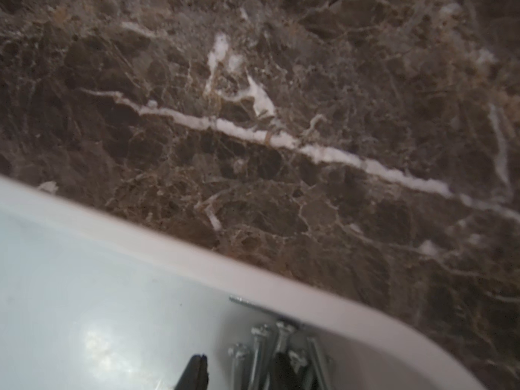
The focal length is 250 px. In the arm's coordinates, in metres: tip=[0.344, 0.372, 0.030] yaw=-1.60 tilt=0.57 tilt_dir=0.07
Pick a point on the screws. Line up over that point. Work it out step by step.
Screws: pixel (253, 372)
Going straight down, the gripper lands at: (237, 357)
Gap right in the image ≈ 0.006 m
Gap up in the image ≈ -0.006 m
Image right, in the arm's axes = (cos(yaw), sin(yaw)) = (cos(-1.60), sin(-1.60)) = (-0.029, -1.000)
Image up, in the arm's axes = (-sin(yaw), cos(yaw)) = (1.000, -0.029)
Move = gap right * image right + gap up * image up = 0.006 * (-0.029, -1.000) + (-0.006) * (1.000, -0.029) = (-0.006, -0.006) m
Target = tip + move = (0.344, 0.372) + (-0.006, -0.006) = (0.338, 0.366) m
Distance to move = sqrt((-0.006)^2 + (-0.006)^2) = 0.008 m
Lined up before moving (within 0.02 m)? 0.008 < 0.02, so yes
